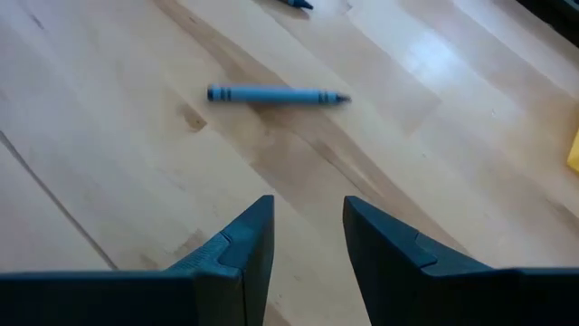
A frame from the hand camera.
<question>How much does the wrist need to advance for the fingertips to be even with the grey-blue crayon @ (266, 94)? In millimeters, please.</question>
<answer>98 millimeters</answer>
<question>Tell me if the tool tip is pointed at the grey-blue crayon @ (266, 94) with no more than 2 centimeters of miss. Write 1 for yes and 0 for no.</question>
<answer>0</answer>
